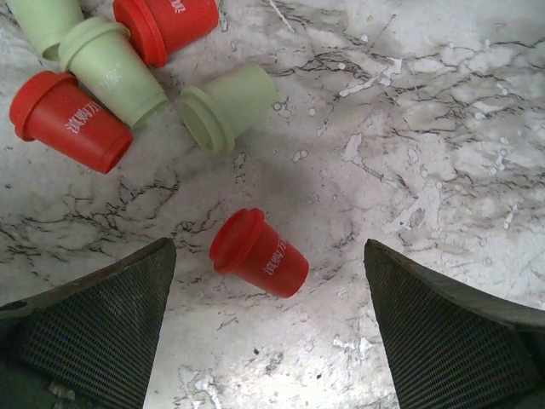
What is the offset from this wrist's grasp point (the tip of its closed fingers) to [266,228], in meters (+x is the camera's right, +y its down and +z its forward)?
(0.003, -0.007, 0.005)

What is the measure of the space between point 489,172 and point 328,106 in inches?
4.48

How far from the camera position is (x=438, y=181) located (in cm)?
20.5

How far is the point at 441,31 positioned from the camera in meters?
0.210

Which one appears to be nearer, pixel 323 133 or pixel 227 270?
pixel 227 270

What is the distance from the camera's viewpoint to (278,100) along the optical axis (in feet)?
0.620

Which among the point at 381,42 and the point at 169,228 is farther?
the point at 381,42

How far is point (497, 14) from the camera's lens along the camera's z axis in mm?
218

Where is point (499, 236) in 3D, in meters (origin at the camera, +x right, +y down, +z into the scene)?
(0.145, 0.020, 0.211)

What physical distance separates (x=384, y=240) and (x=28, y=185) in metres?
0.193

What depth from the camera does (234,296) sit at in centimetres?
18.0

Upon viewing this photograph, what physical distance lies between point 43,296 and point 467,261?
217mm

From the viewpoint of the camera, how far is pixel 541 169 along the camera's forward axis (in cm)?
21.8

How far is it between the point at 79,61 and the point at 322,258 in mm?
153

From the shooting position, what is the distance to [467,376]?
0.226ft

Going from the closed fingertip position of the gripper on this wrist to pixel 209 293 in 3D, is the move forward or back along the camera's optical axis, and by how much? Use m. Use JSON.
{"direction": "forward", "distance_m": 0.028}

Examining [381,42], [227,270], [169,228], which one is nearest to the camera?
[227,270]

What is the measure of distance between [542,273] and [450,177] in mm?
90

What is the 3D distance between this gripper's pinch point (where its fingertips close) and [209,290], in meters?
0.047

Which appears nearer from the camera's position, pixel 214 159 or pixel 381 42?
pixel 214 159

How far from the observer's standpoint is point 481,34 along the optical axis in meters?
0.215

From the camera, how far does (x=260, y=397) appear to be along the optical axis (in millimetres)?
180

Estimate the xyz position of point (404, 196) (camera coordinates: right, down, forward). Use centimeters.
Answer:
(8.0, -0.6, 20.0)

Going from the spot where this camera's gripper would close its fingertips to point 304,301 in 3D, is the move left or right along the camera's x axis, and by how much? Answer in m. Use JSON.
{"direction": "right", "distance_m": 0.024}

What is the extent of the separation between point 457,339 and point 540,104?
22.5 cm

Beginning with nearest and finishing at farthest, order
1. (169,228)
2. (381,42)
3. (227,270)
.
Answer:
(227,270) → (169,228) → (381,42)

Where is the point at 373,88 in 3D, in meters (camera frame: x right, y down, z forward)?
(0.061, -0.071, 0.200)
